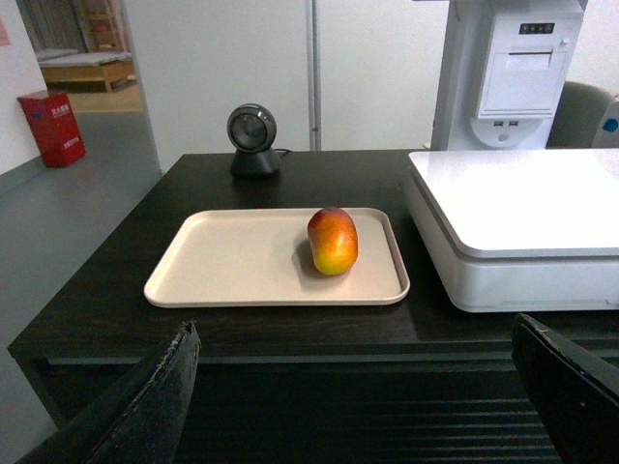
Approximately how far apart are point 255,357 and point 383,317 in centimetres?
13.8

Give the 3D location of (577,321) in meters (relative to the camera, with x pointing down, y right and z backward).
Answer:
(0.083, 0.266, -0.396)

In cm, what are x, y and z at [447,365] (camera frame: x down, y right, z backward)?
(12.7, 13.0, -39.3)

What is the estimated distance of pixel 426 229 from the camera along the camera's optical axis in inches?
19.32

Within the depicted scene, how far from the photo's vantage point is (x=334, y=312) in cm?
42.2

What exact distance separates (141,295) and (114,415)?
426 millimetres

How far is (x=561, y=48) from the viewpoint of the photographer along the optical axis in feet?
1.83

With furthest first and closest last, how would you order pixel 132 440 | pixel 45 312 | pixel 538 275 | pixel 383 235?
pixel 383 235 > pixel 45 312 > pixel 538 275 > pixel 132 440

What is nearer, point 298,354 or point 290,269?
point 298,354

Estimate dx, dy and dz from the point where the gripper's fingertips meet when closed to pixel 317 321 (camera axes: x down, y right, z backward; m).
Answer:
(0.063, -0.009, -0.313)

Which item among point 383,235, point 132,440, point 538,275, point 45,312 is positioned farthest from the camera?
point 383,235

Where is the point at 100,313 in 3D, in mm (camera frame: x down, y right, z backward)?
(81, -242, -431)

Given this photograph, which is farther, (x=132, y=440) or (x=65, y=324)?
(x=65, y=324)

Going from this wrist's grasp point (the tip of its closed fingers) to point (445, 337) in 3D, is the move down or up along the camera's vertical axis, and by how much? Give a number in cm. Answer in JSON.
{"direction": "down", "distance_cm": 7.4}

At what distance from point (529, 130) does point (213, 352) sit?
599 millimetres

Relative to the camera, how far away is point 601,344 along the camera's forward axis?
378 millimetres

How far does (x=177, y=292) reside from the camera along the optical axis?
453 millimetres

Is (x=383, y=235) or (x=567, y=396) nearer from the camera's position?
(x=567, y=396)

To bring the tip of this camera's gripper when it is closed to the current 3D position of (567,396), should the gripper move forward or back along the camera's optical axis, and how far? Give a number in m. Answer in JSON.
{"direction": "back", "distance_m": 0.020}

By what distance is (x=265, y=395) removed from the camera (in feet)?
1.33

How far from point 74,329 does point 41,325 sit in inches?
1.62

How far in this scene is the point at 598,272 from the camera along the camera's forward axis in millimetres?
366

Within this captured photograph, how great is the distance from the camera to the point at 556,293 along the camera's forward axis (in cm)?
37.5

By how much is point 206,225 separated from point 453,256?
365 millimetres

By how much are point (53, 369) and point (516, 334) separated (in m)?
0.47

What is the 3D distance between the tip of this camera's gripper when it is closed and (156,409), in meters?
0.05

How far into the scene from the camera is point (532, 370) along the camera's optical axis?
0.09 meters
